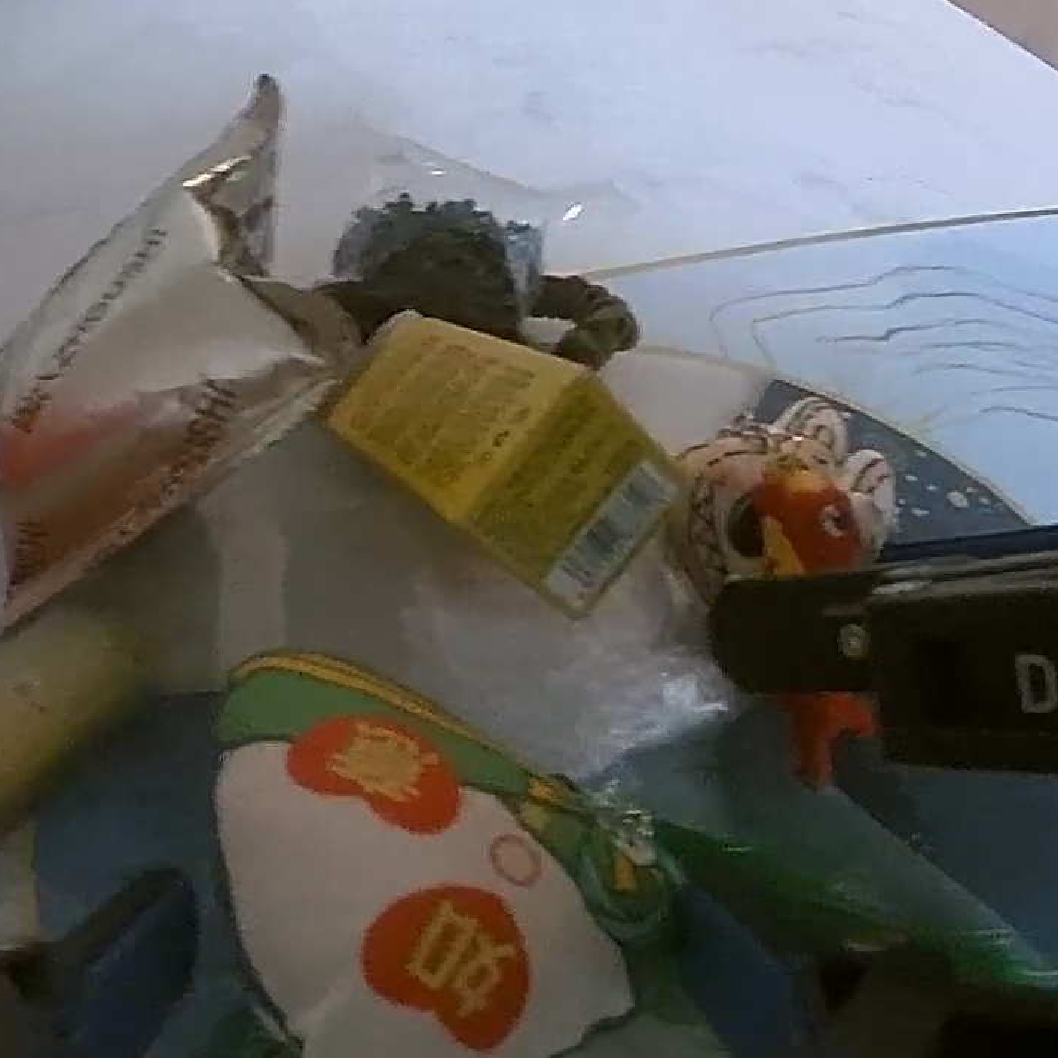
Does the yellow box @ (514,446) have a width below 16 millimetres?
1: No 2: Yes
1
The pale cylinder @ (9,728): which way does the yellow box @ (514,446) have to move to get there, right or left?
1: right 2: left
2
The red horse toy @ (812,528) remains still. In the picture, must the pale cylinder @ (9,728) travel down or up to get to it?
1: down 2: up
2
Someone wants to drag the red horse toy @ (812,528) to the yellow box @ (514,446). Do they drag it right or left in the picture?
1: right 2: left
2
If you use the yellow box @ (514,446) as a reference, is the silver snack bag @ (143,394) on the left or the right in the photo?
1: left 2: right
1
In image coordinates, must the yellow box @ (514,446) move up or down to reach the pale cylinder @ (9,728)?
1: down 2: up
1
Taking the silver snack bag @ (143,394) as the starting point, is the pale cylinder @ (9,728) up or down in the frame?
1: down 2: up
1
